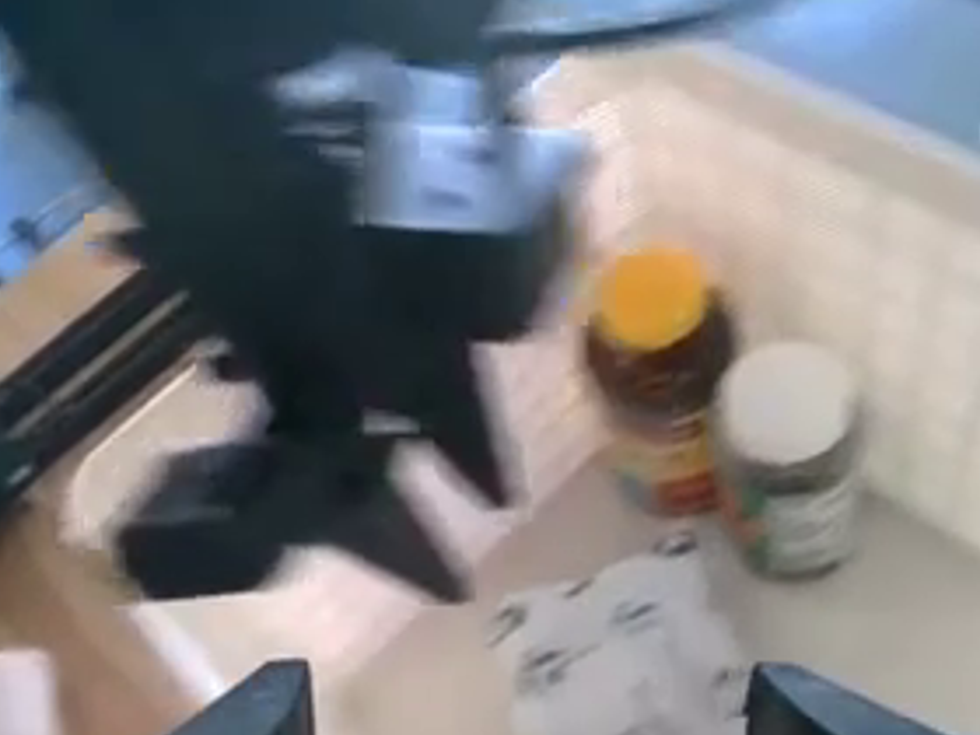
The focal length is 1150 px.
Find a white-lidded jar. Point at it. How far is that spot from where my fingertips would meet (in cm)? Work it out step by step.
Where the fingertips would meet: pixel (553, 704), depth ≈ 10.9 cm
White-lidded jar: pixel (789, 407), depth ≈ 46.2 cm
Forward = object depth - fingertip depth = 46.2 - 10.9 = 35.3 cm
Right of the fingertips ≈ 13.0 cm
Down from the fingertips ≈ -6.0 cm
Total distance = √(forward² + right² + down²) = √(35.3² + 13.0² + (-6.0)²) = 38.1 cm
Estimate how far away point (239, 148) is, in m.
0.265
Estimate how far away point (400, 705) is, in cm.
53.8
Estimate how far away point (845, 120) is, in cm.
39.8
